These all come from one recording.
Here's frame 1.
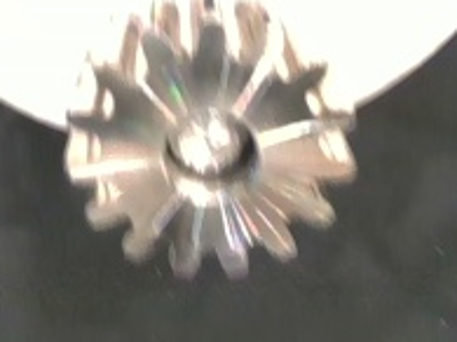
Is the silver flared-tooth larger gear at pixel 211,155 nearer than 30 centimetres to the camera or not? Yes
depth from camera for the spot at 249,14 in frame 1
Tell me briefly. 11.6 centimetres or so.
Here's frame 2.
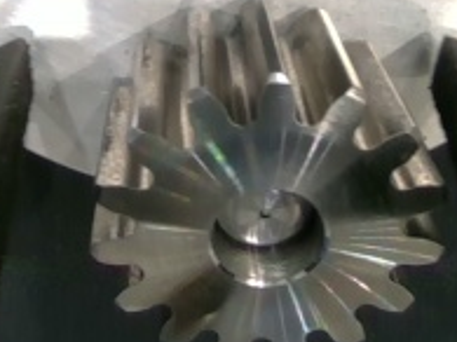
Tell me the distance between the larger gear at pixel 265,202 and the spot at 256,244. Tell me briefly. The distance is about 0.8 centimetres.
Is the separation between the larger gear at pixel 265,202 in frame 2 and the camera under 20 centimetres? Yes
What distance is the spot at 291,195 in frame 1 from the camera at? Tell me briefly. Roughly 11.5 centimetres.
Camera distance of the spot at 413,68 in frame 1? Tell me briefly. Depth: 17.5 centimetres.
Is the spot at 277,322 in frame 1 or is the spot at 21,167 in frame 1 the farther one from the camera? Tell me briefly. The spot at 277,322 in frame 1 is further.
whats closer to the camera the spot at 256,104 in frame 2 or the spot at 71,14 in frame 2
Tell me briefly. The spot at 256,104 in frame 2 is closer to the camera.
